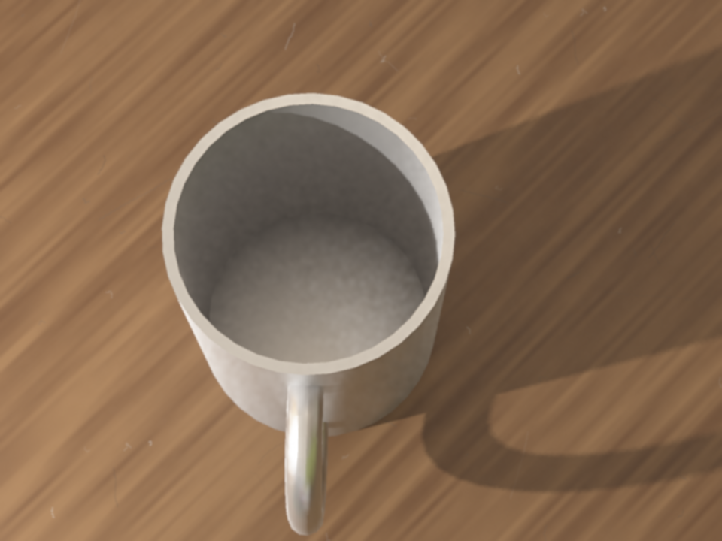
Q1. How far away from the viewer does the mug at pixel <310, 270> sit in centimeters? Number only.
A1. 53.6

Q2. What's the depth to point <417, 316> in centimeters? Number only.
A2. 42.4

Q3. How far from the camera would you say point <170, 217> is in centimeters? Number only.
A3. 43.0

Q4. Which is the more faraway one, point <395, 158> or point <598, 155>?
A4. point <598, 155>

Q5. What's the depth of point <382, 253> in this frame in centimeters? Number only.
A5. 53.7

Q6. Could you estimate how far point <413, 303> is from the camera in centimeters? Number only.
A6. 53.3

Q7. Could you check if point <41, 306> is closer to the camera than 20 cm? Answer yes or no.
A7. No

